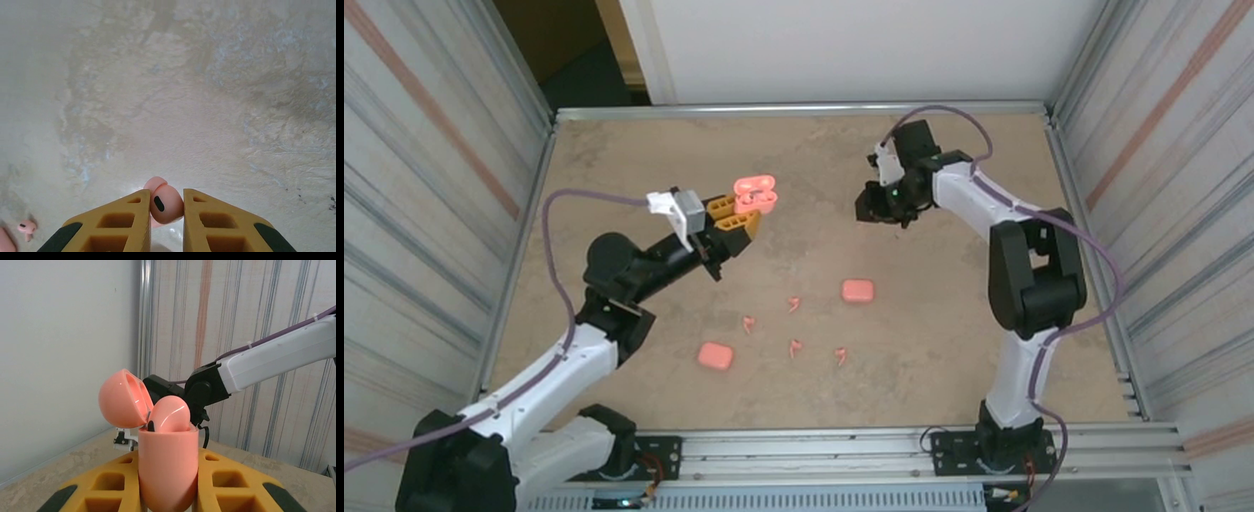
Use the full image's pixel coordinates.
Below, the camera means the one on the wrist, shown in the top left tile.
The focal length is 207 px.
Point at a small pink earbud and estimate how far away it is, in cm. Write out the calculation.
Position in the image: (167, 204)
Edge pixels: (159, 177), (169, 223)
Span in the image = sqrt((169 - 159)^2 + (223 - 177)^2) = 47 px
Real span: about 2.0 cm
Distance from the camera = focal length * real span / span in the image = 207 * 2.0 / 47 = 8.8 cm
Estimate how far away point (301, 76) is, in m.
0.128
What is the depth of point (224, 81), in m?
0.151
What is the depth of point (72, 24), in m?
0.219
